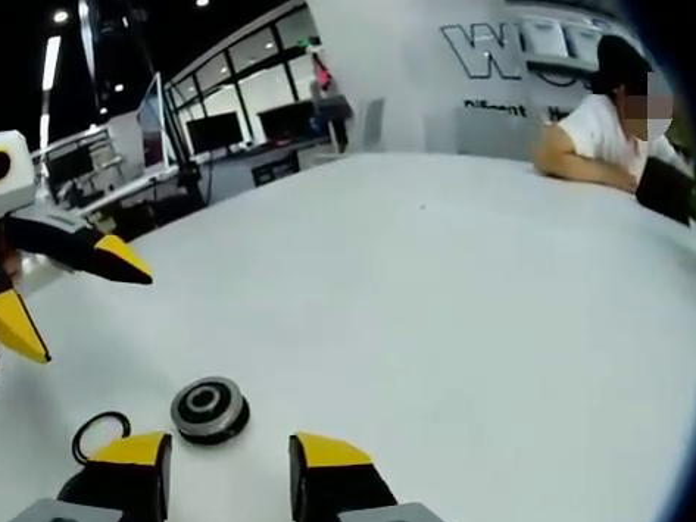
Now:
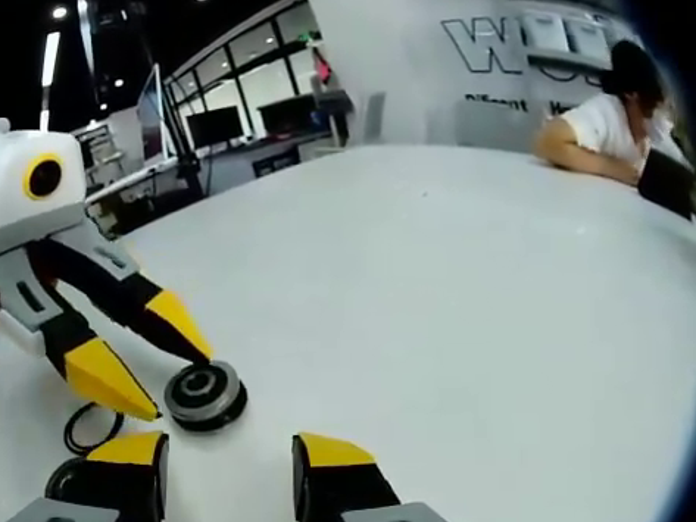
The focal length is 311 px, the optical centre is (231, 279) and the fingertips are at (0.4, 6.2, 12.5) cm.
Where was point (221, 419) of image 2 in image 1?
[225, 434]
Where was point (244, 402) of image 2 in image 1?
[247, 417]
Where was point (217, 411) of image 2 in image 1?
[221, 426]
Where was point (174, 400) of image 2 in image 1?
[180, 415]
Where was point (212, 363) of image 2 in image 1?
[217, 380]
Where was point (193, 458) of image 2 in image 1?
[197, 468]
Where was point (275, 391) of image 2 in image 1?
[277, 399]
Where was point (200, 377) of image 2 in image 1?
[205, 393]
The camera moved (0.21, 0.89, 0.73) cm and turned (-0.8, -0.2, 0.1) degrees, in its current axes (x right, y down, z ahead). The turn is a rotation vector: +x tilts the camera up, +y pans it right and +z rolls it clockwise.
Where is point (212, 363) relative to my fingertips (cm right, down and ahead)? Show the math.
Match in image 1: (217, 380)
Lens distortion: too large to triangulate
Estimated depth: about 17.0 cm
Right of the camera = (x - centre x) * depth / focal length = (212 - 231) * 17.0 / 311 = -1.0 cm
Down from the camera = (y - centre y) * depth / focal length = (363 - 279) * 17.0 / 311 = 4.6 cm
Offset = (right, down, depth) - fingertips = (-1.0, 4.6, 17.0) - (0.4, 6.2, 12.5) = (-1.4, -1.6, 4.5) cm
Between the fingers? no
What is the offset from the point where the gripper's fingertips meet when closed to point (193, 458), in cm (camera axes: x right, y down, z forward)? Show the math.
Match in image 1: (197, 468)
Lens distortion: too large to triangulate
Estimated depth: about 13.7 cm
Right of the camera: about -1.9 cm
Down from the camera: about 8.9 cm
Offset = (right, down, depth) - fingertips = (-1.9, 8.9, 13.7) - (0.4, 6.2, 12.5) = (-2.3, 2.7, 1.2) cm
Between the fingers? no
